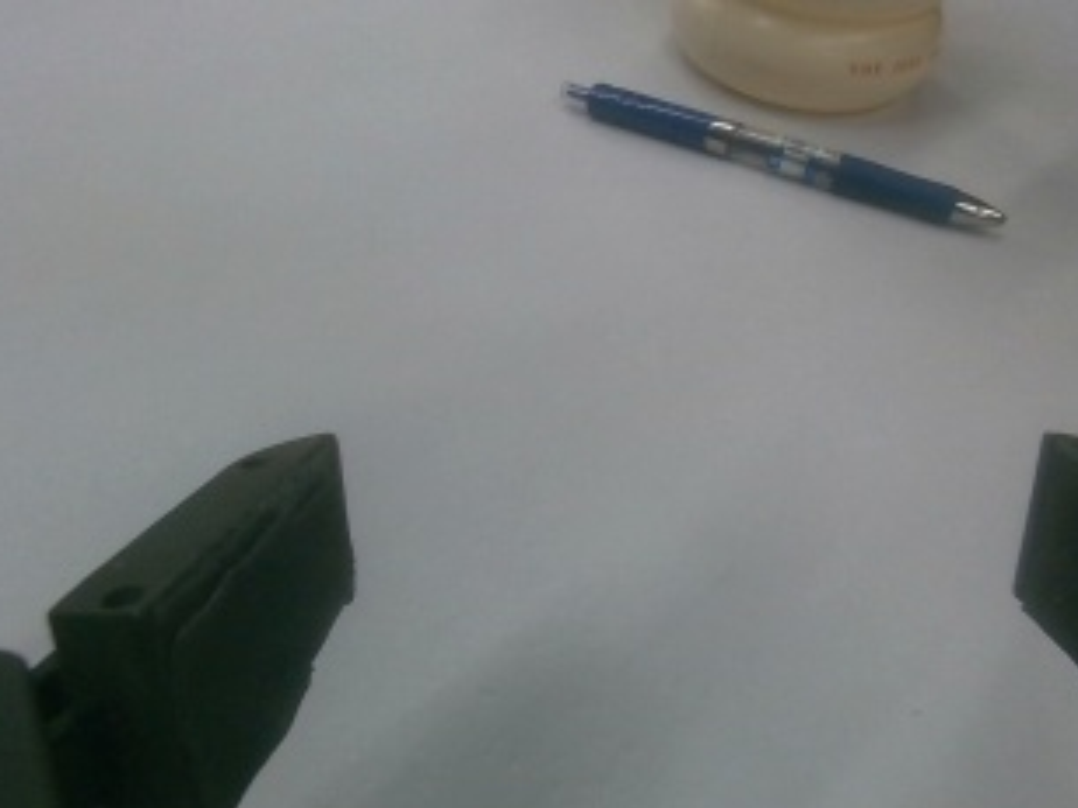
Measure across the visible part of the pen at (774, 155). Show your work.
Physical size ~ 14.8 cm
Edges: (566, 94), (1002, 222)
Apparent size = sqrt((1002 - 566)**2 + (222 - 94)**2) = 454 px
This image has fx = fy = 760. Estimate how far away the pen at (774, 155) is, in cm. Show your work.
Distance from the camera = focal length * physical size / apparent size = 760 * 14.8 / 454 = 24.8 cm
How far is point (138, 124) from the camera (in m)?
0.23
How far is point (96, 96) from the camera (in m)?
0.24
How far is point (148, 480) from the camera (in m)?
0.15
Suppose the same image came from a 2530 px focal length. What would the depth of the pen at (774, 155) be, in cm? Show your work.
Distance from the camera = focal length * physical size / apparent size = 2530 * 14.8 / 454 = 82.5 cm
